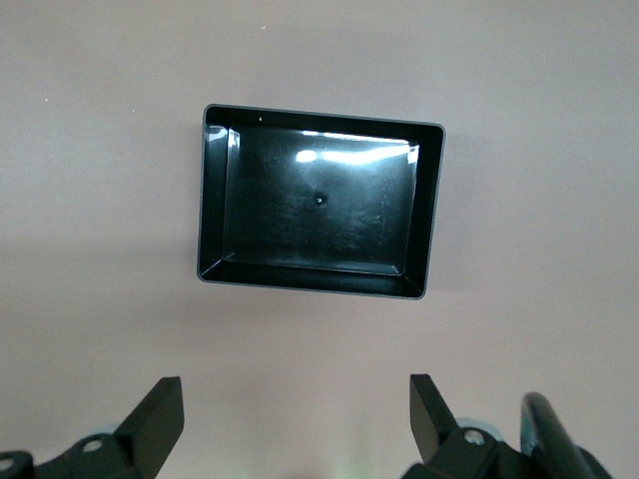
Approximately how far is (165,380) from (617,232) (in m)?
0.722

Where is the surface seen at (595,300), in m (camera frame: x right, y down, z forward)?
(0.457, 0.100, 0.639)

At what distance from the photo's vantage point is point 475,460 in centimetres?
9.4

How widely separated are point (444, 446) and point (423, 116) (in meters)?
0.574

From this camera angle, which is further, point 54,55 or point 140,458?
point 54,55

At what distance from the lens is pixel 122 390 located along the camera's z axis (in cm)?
68.5

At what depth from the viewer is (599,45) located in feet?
1.903

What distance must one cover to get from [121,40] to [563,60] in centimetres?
68.3

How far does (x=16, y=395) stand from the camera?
69.0 cm

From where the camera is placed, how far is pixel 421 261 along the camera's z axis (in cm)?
57.3

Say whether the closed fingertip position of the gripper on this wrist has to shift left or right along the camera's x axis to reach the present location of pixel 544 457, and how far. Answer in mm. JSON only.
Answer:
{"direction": "right", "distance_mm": 65}

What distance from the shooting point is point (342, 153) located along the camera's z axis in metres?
0.616

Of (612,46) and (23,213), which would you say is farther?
(23,213)

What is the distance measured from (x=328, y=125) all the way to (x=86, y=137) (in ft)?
1.294

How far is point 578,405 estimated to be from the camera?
0.667 metres

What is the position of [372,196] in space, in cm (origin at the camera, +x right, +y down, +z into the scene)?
(8.2, -7.3, 62.5)

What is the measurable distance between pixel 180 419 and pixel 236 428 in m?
0.615

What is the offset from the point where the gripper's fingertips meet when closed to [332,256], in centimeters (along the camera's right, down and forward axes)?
(2.9, -3.3, 47.6)

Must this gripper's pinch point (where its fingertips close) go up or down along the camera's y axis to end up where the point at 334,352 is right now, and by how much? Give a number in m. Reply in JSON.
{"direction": "down", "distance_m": 0.133}

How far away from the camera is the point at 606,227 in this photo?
2.035ft

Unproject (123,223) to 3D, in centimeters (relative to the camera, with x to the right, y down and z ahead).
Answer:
(-33.0, -3.0, 63.9)

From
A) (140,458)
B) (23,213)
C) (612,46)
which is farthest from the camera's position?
(23,213)

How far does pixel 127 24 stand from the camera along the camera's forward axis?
592 mm

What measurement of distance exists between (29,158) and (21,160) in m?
0.014

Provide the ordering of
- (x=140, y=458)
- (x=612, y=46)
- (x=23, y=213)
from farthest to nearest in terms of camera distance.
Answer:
(x=23, y=213) > (x=612, y=46) > (x=140, y=458)

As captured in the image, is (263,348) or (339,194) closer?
(339,194)

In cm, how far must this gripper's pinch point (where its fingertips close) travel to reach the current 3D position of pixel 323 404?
56.4
